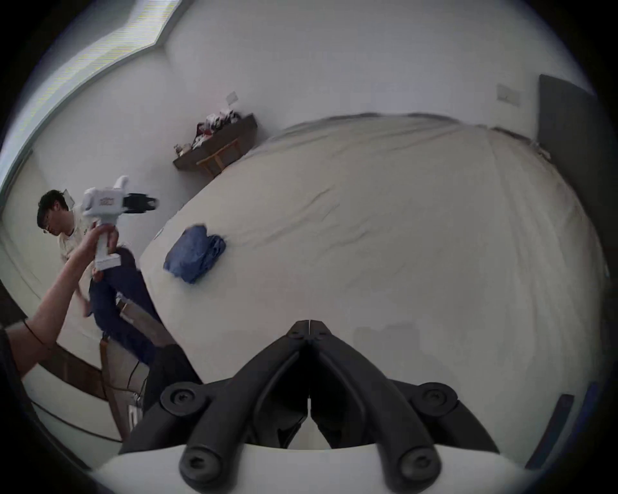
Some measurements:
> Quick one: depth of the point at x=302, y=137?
971 mm
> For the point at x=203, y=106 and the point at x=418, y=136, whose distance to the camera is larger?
the point at x=203, y=106
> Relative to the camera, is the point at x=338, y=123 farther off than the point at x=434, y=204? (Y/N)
Y
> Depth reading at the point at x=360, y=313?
267 mm
